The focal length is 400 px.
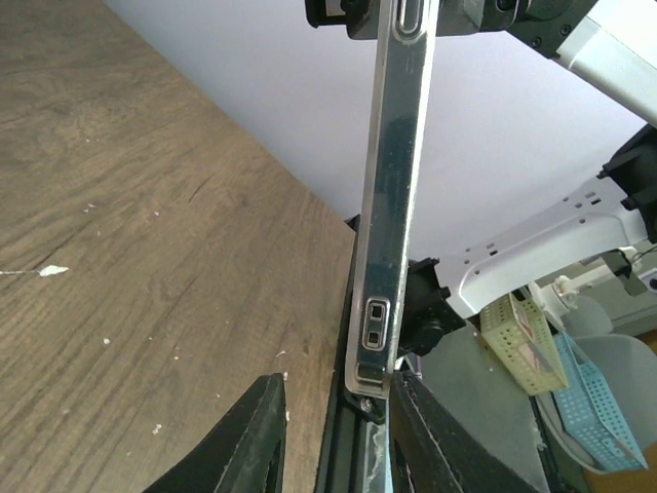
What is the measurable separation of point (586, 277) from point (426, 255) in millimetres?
821

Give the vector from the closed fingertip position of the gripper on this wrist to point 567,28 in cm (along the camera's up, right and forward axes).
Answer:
(17.3, 14.5, 15.2)

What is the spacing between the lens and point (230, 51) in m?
0.645

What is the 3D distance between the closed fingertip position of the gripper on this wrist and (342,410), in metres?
0.385

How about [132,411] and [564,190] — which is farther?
[564,190]

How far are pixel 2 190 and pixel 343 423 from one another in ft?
1.262

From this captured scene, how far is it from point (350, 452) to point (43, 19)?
60.5 cm

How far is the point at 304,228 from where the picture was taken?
61.7 centimetres

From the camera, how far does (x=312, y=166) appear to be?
737mm

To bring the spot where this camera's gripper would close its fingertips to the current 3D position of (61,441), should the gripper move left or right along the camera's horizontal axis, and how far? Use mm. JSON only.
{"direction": "left", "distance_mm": 176}

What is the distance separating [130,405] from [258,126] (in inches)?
20.73

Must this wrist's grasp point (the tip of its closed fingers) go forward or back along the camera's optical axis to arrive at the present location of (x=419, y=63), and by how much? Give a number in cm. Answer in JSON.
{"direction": "back", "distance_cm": 2.3}

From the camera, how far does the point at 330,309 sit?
1.789 ft

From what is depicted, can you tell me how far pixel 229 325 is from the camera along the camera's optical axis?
407 millimetres

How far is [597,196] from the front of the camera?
15.20 inches

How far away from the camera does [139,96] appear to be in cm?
51.4

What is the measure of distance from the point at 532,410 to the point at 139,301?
2.725 feet

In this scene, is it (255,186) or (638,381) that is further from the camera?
(638,381)

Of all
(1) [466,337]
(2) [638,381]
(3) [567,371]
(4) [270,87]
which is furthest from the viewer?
(2) [638,381]

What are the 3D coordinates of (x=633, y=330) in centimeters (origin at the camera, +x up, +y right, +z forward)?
(-63.1, 237.3, 313.1)

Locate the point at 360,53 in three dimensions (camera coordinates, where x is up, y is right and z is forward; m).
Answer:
(0.306, 0.044, 0.624)

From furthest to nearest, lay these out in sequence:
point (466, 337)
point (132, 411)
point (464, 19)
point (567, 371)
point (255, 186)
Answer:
point (567, 371), point (466, 337), point (255, 186), point (132, 411), point (464, 19)

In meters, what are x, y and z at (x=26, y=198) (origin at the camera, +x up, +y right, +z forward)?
(0.043, -0.255, 0.330)

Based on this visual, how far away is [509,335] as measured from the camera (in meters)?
0.841

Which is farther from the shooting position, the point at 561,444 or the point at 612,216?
the point at 561,444

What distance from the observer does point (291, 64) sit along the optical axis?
64.5 centimetres

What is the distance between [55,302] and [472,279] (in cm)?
38.0
